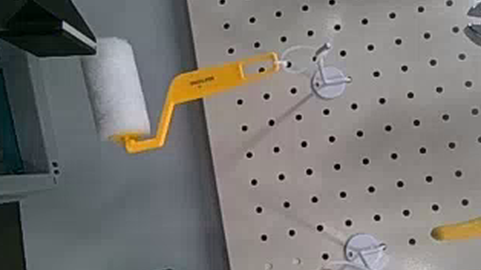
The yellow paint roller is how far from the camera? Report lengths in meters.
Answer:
About 0.259 meters
